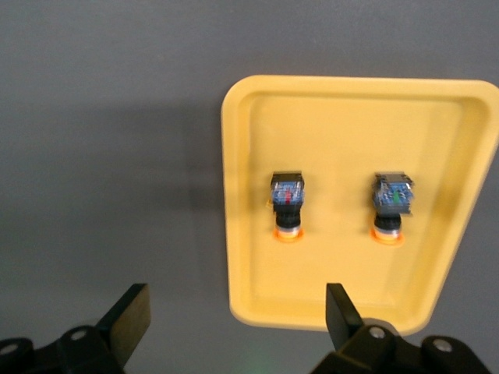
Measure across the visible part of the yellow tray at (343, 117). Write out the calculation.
Actual size ≈ 26.6 cm
Opposite edges: (224, 202), (471, 208)
Size in the image = √((471 − 224)² + (208 − 202)²) = 247 px
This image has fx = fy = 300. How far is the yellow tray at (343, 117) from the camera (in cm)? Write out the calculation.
Distance from the camera = focal length × actual size / size in the image = 300 × 26.6 / 247 = 32.3 cm
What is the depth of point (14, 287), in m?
0.476
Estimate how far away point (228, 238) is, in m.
0.367
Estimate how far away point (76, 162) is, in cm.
36.6
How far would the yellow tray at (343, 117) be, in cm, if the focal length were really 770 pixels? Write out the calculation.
Distance from the camera = focal length × actual size / size in the image = 770 × 26.6 / 247 = 82.9 cm
